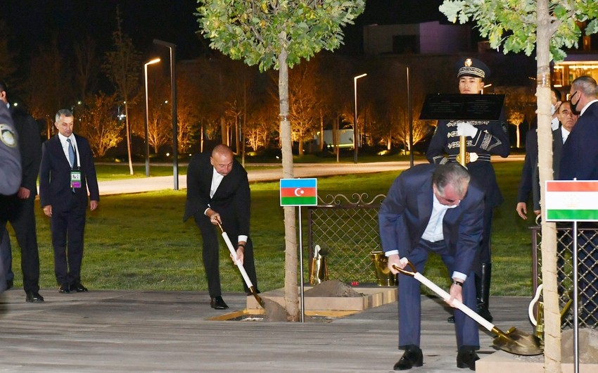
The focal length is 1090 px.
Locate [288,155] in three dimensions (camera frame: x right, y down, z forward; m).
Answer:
(-0.10, -0.27, 9.77)

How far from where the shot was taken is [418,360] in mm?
7113

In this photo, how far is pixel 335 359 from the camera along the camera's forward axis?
291 inches

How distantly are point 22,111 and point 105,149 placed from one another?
55.7 meters

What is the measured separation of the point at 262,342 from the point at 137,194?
85.2 ft

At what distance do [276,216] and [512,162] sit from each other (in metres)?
38.3

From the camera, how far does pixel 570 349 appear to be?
6.79 meters

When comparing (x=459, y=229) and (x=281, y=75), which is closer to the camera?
(x=459, y=229)

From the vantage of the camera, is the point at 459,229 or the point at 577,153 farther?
the point at 577,153

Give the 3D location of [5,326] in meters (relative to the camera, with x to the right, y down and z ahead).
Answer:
(-2.48, 1.19, 9.26)

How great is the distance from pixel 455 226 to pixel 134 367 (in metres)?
2.32

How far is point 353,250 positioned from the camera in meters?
17.0

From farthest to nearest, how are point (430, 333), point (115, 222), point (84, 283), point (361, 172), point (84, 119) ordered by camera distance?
point (84, 119) → point (361, 172) → point (115, 222) → point (84, 283) → point (430, 333)

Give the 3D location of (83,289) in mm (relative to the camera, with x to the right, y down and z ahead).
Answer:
(-2370, 1133, 12008)

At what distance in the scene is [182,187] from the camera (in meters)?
38.3

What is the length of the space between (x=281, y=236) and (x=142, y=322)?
395 inches

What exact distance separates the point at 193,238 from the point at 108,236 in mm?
1953

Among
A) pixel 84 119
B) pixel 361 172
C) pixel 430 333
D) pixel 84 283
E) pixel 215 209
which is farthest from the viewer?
pixel 84 119

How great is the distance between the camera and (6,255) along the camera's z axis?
11766 millimetres

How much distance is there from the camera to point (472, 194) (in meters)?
6.98

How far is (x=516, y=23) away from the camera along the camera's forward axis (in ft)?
20.7

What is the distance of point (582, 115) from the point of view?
8.70 metres
